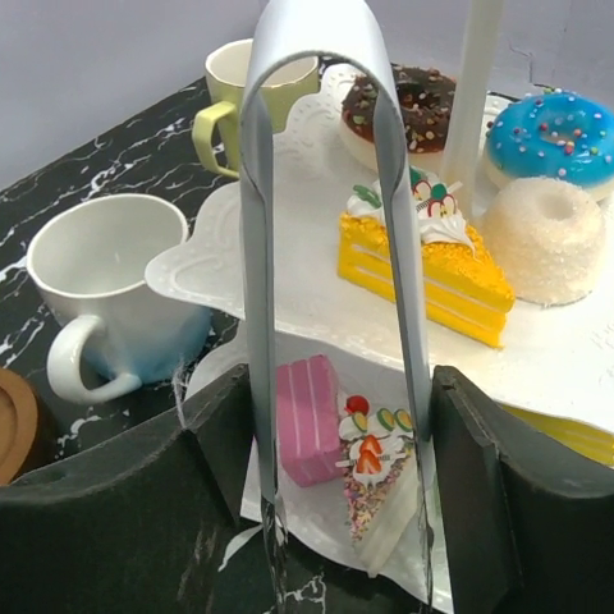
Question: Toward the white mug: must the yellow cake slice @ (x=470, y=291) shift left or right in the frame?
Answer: left

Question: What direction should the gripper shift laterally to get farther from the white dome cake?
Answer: left

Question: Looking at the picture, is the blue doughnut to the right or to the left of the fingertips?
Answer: right

